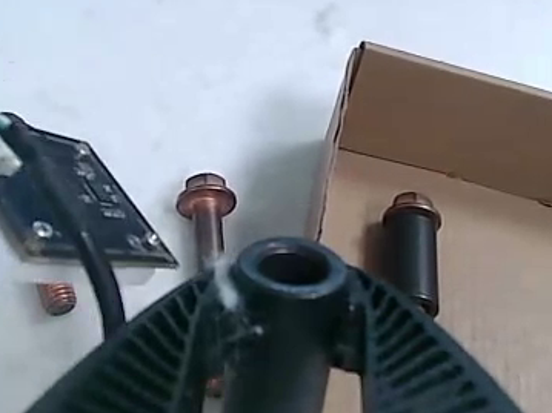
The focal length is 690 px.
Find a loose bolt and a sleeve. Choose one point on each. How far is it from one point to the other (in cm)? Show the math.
Loose bolt: pixel (208, 214), depth ≈ 28.6 cm
Sleeve: pixel (280, 349), depth ≈ 12.1 cm
Difference across the image ≈ 4.0 cm
Depth difference = 28.6 − 12.1 = 16.5 cm
Total distance = √(difference across the image² + depth difference²) = √(4.0² + 16.5²) = 17.0 cm
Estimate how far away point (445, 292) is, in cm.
30.6
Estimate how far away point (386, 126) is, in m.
0.334
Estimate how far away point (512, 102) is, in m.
0.311
